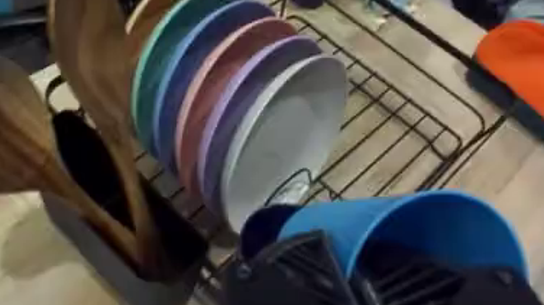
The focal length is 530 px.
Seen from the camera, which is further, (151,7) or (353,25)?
(353,25)

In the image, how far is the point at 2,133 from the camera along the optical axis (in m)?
0.284

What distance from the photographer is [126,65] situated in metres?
0.360

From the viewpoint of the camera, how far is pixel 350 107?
0.661 m

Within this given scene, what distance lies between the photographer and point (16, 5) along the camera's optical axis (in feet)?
4.800

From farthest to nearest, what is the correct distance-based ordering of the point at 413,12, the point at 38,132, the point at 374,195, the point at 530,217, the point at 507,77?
the point at 413,12 → the point at 507,77 → the point at 530,217 → the point at 374,195 → the point at 38,132

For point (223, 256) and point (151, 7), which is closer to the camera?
point (151, 7)

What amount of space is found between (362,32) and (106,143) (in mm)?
503

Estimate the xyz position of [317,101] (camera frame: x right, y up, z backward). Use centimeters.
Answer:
(4.2, 4.7, -51.2)

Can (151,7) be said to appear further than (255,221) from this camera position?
Yes

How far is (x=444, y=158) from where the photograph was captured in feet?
2.134

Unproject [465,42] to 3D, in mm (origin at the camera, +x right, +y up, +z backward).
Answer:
(273, 155, -806)

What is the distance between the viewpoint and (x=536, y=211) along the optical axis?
0.641 m

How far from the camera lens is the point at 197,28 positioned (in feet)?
1.399

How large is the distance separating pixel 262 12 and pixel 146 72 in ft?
0.378

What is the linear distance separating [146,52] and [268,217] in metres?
0.168

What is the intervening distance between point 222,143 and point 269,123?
0.221 ft

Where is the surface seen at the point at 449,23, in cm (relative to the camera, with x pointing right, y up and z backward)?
(25.7, 18.7, -82.7)

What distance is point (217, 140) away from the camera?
40.8 cm

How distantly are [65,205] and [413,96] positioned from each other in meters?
0.493

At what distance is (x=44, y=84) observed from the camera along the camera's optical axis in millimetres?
563

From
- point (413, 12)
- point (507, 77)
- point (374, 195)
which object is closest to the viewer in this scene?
point (374, 195)

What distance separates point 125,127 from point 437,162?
0.414 meters
